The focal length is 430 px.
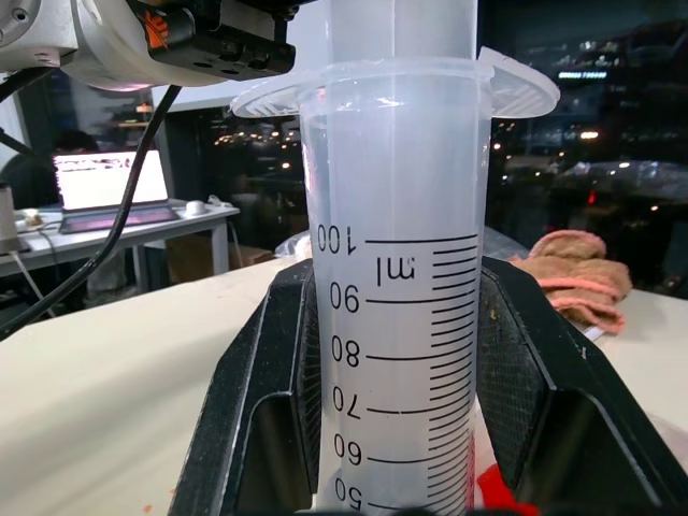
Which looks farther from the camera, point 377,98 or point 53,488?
point 53,488

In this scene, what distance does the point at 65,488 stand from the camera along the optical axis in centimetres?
28.6

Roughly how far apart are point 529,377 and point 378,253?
30 millimetres

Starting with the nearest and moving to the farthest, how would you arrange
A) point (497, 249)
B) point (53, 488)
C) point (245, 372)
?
point (245, 372)
point (53, 488)
point (497, 249)

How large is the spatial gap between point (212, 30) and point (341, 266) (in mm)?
89

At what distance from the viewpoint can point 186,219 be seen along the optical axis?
4.133 feet

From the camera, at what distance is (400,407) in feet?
0.251

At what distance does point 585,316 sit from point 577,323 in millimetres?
15

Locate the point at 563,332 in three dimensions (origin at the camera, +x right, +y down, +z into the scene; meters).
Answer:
(0.035, 0.012, 0.065)

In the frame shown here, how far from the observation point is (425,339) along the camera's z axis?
0.073m

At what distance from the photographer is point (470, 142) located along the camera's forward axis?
7.1 centimetres

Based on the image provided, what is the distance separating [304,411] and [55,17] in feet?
0.615

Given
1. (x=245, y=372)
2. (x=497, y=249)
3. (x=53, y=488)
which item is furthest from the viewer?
(x=497, y=249)

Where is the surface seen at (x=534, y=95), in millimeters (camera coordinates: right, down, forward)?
(38, -31, 80)

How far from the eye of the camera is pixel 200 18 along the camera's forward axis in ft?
0.383

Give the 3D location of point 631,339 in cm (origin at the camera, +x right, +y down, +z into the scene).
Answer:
(32.1, 8.9, 45.7)

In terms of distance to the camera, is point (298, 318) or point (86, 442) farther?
point (86, 442)

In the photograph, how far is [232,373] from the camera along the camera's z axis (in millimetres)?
64

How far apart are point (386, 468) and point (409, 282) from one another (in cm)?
3.7

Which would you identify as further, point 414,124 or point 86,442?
point 86,442

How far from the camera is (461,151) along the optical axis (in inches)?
2.75

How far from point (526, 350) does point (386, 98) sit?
0.045 meters

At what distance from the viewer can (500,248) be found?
0.649 metres
